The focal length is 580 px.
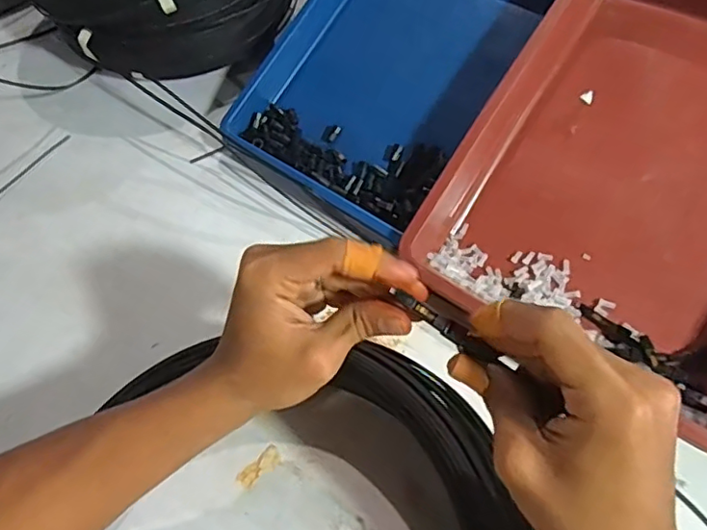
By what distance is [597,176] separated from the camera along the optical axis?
0.51m

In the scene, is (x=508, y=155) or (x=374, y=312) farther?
(x=508, y=155)

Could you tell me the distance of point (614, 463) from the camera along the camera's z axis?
24.7 cm

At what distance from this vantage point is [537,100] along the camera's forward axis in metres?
0.52

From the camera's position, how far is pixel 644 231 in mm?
486

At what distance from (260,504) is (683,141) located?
17.29 inches

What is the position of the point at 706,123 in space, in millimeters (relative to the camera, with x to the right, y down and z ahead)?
(291, -119, 488)

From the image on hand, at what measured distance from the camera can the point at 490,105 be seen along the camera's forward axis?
484 mm

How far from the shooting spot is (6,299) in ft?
1.61

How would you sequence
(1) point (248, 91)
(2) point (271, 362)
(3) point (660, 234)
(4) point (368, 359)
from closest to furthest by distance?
(2) point (271, 362), (4) point (368, 359), (3) point (660, 234), (1) point (248, 91)

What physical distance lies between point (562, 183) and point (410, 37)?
209 mm

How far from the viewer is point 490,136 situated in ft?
1.71

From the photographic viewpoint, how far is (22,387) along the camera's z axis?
45.4cm

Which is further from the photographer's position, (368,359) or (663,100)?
(663,100)

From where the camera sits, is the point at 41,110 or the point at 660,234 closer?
the point at 660,234

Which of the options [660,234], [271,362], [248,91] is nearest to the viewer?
[271,362]

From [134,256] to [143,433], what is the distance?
234 millimetres

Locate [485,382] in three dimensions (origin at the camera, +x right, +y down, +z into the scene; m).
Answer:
(0.064, 0.056, 0.296)

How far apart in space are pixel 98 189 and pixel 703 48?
0.56 m

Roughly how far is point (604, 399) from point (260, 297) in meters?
0.16

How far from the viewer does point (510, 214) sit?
51.2 centimetres

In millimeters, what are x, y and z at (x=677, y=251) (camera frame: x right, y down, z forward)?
(255, -13, 477)

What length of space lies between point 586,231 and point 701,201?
89 mm
